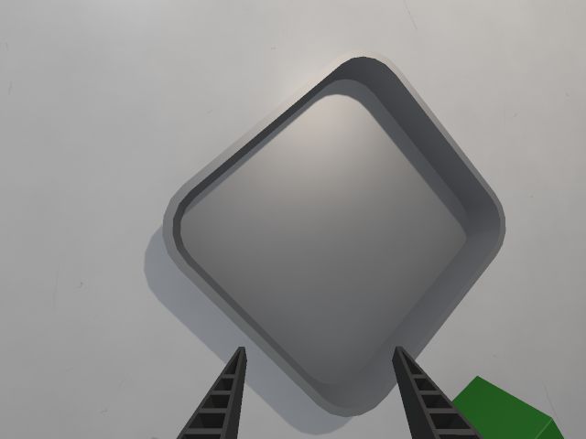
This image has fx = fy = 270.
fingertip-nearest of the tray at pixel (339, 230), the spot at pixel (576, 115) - the tray
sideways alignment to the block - right by 0.173 meters
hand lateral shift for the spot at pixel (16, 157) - left by 0.215 meters
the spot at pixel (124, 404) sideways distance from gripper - left by 0.140 meters
